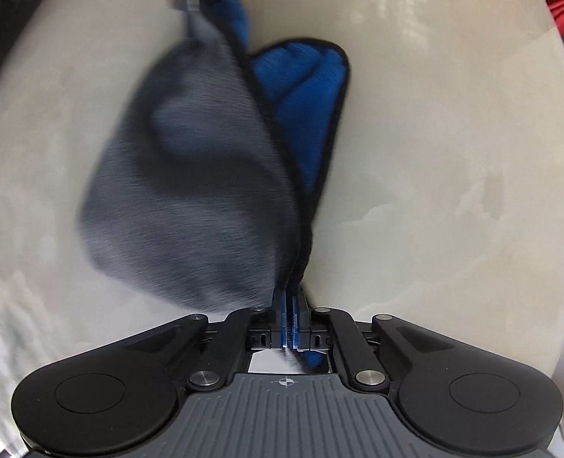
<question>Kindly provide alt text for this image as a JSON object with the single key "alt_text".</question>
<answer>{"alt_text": "Wrist-camera view of a black gripper at the edge of a grey and blue cloth with dark trim on a pale surface"}</answer>
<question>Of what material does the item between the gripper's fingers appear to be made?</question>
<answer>Soft fabric</answer>
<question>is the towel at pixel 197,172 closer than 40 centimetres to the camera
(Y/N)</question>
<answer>Y</answer>
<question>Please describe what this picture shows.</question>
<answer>A black two-fingered gripper is positioned over a pale surface, with its fingertips at the dark edge of a grey and blue cloth-like item.</answer>
